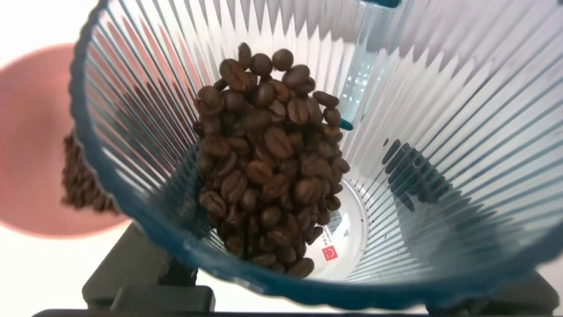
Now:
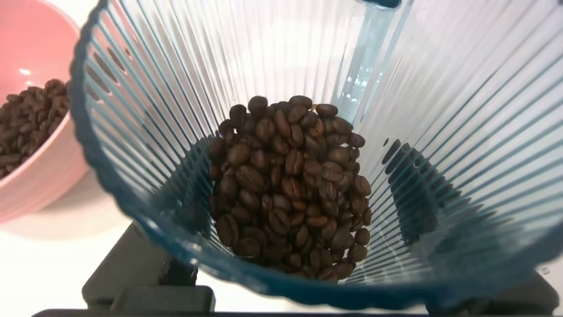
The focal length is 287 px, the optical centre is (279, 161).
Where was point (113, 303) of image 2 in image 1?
on the gripper
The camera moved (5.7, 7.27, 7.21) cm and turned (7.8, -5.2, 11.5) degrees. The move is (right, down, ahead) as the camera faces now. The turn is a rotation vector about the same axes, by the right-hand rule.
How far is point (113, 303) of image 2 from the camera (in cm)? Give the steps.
In image 1: it moves with the camera, so can't triangulate
Depth by eye ≈ 6.1 cm
